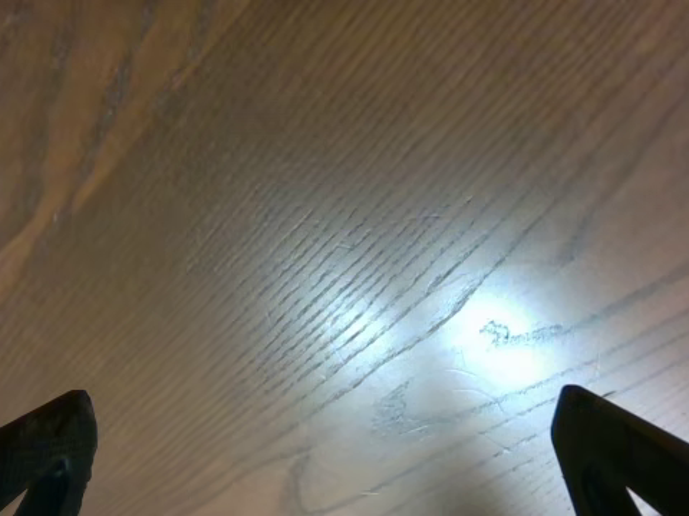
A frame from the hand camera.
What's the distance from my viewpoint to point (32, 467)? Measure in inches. roughly 2.9 inches
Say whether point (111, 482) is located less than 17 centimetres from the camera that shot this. no
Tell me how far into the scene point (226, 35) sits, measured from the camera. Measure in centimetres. roughly 18.2 centimetres
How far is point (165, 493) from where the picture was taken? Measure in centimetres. roughly 28.7 centimetres
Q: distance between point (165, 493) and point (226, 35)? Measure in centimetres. roughly 26.8 centimetres
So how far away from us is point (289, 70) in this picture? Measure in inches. roughly 7.4 inches
